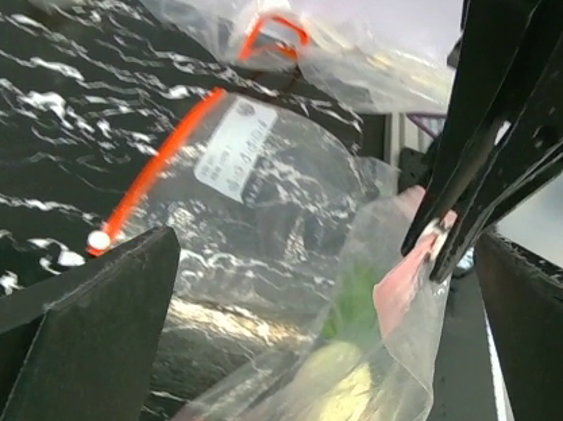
[request] If the orange strip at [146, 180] were moved to the opposite side of the gripper, would it then be to the left of the gripper from the camera's view?
(A) no
(B) yes
[reply] A
[request] In a left-right mirrored copy of this photo, which side shows the orange strip, right or left?
(A) left
(B) right
[reply] B
